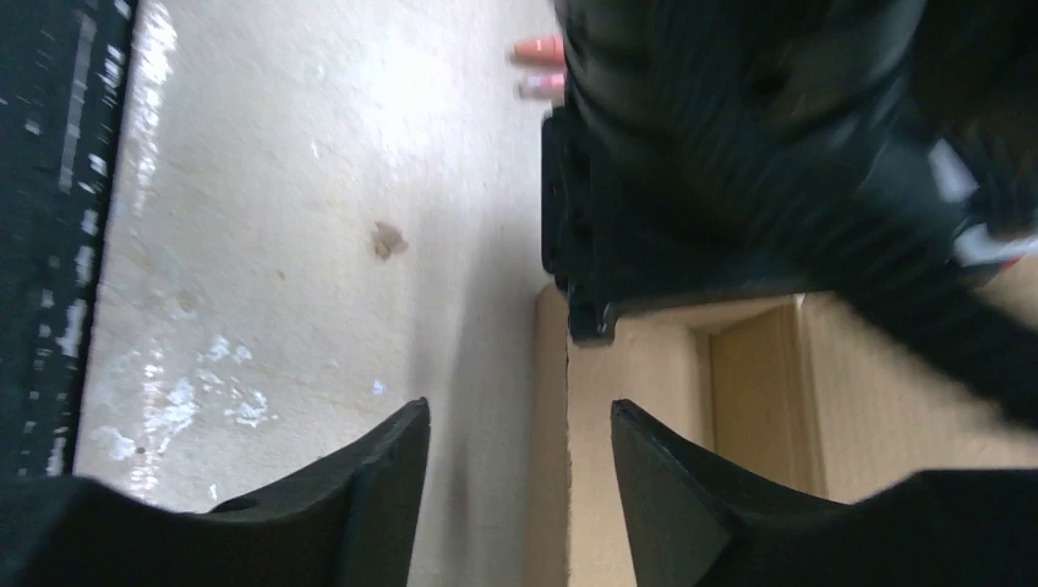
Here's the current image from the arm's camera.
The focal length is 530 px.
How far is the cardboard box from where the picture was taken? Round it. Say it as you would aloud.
Twenty-two centimetres.
